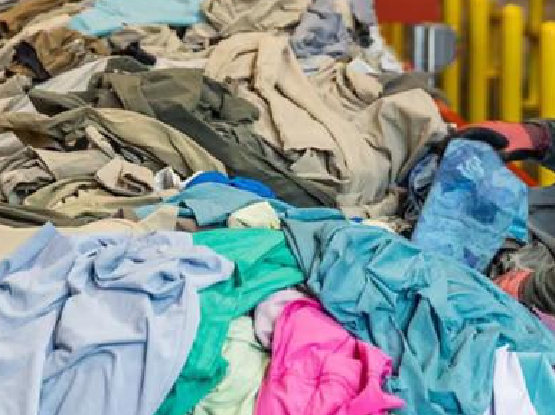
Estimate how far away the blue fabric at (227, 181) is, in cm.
375.1
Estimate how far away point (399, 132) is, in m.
4.14
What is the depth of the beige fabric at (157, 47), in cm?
492.2
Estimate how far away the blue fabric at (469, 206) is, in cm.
354.5
